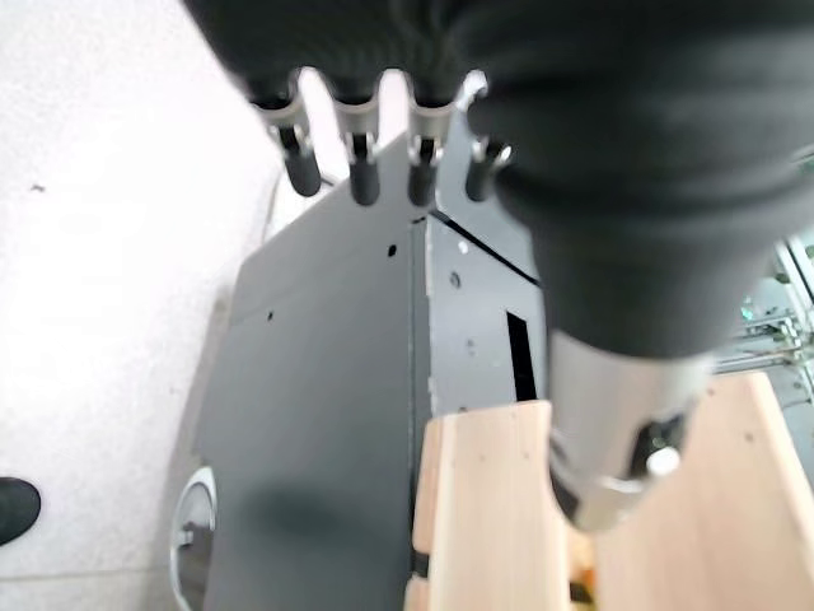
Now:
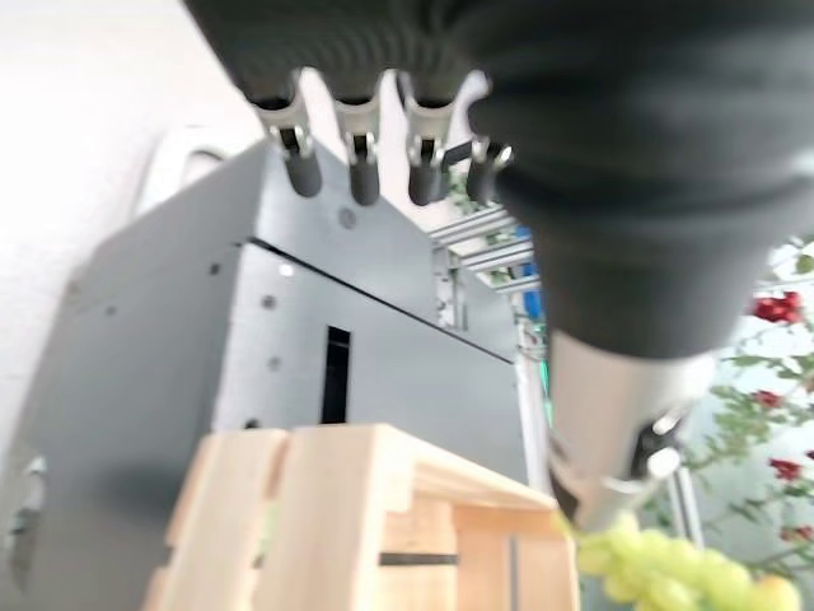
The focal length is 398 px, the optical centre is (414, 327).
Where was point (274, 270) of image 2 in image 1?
[454, 246]
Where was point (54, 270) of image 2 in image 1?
[204, 291]
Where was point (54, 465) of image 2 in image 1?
[222, 478]
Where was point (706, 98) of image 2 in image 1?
on the gripper
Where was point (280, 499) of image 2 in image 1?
hidden
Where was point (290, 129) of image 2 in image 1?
on the gripper
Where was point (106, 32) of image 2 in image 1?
hidden
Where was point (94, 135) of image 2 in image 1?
[230, 168]
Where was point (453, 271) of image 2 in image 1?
hidden
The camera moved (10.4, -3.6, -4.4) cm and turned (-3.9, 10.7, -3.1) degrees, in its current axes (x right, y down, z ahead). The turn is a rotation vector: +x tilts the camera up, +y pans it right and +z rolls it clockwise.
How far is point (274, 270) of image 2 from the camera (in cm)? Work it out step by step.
In image 1: (454, 246)
Lens distortion: small
With the camera's turn undone = (454, 246) rotated by (3.9, -10.7, 3.1) degrees = (385, 218)
Shift in x = 385 - 274 = 111 px
Pixels from centre = 385 - 414 = -29 px
Depth = (focal length * move right - pixels from centre * move ahead) / shift = (398 * 10.4 - (-29) * (-4.4)) / 111 = (4139.2 - 127.6) / 111 = 4011.6 / 111 = 36.1 cm
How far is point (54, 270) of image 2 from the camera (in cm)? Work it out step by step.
In image 1: (204, 291)
Lens distortion: small
With the camera's turn undone = (204, 291) rotated by (3.9, -10.7, 3.1) degrees = (98, 242)
Shift in x = 98 - 54 = 44 px
Pixels from centre = 98 - 414 = -316 px
Depth = (focal length * move right - pixels from centre * move ahead) / shift = (398 * 10.4 - (-316) * (-4.4)) / 44 = (4139.2 - 1390.4) / 44 = 2748.8 / 44 = 62.5 cm
